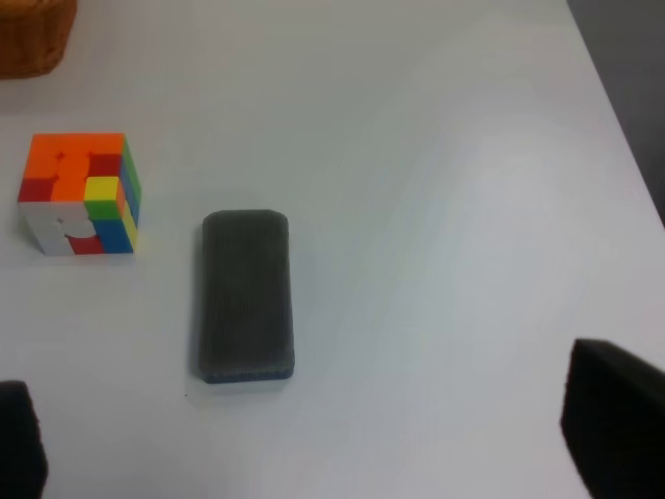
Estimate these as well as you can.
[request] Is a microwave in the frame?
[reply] No.
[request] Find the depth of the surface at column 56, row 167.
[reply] 39.2 cm.
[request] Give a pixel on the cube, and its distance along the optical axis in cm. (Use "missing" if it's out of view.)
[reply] column 81, row 192, 38.3 cm
